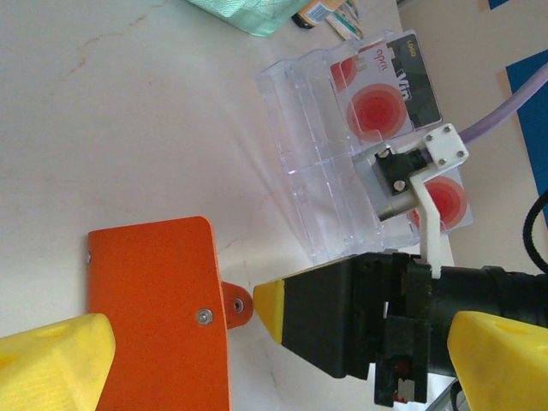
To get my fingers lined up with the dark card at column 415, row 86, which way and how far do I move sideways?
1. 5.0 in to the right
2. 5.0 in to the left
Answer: 1
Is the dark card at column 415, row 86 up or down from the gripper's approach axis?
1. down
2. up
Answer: 2
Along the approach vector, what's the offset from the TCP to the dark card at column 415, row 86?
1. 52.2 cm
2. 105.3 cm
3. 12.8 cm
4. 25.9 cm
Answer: 4
